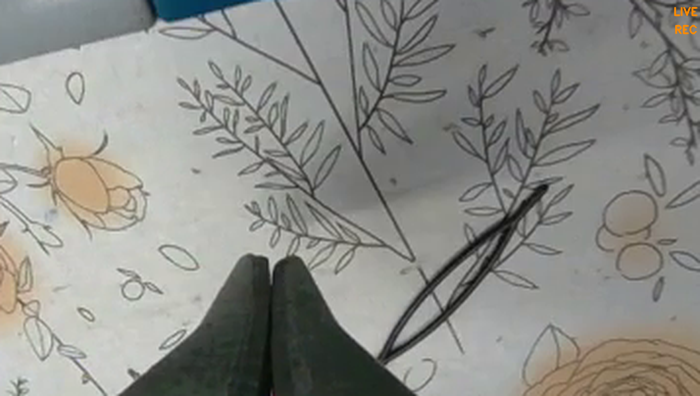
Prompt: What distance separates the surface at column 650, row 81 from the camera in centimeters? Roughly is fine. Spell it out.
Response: Fourteen centimetres.

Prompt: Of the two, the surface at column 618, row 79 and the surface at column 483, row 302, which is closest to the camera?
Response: The surface at column 618, row 79.

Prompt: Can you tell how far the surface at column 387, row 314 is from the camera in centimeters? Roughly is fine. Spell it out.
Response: Seventeen centimetres.

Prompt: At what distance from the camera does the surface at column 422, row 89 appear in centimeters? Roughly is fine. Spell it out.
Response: Fourteen centimetres.

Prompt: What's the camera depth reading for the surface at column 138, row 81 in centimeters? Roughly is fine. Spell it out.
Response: Fifteen centimetres.

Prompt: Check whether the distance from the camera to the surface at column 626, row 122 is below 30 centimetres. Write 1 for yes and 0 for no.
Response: 1

